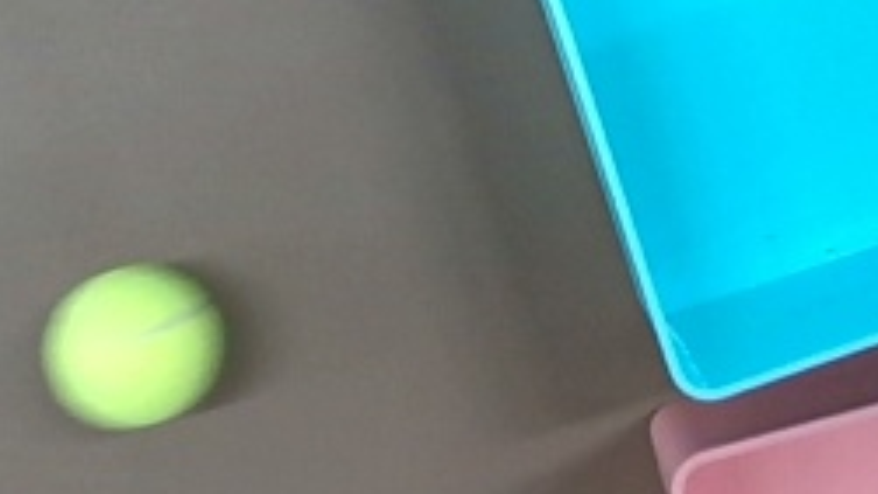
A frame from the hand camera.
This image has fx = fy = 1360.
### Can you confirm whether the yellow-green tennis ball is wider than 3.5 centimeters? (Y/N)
Y

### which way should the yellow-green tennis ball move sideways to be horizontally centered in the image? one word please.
right

